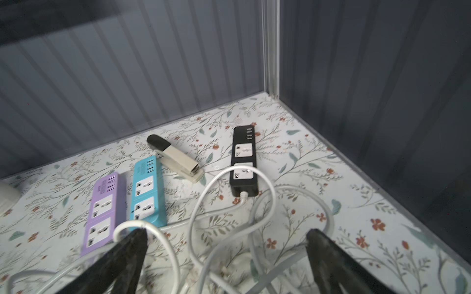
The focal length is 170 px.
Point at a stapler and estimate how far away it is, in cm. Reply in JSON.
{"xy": [174, 158], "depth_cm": 33.5}
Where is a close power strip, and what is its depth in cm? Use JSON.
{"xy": [107, 214], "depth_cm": 28.7}
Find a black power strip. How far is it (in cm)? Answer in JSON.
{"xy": [242, 178], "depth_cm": 28.6}
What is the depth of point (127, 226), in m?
0.198
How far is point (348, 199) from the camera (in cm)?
25.8
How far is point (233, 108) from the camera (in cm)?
51.2
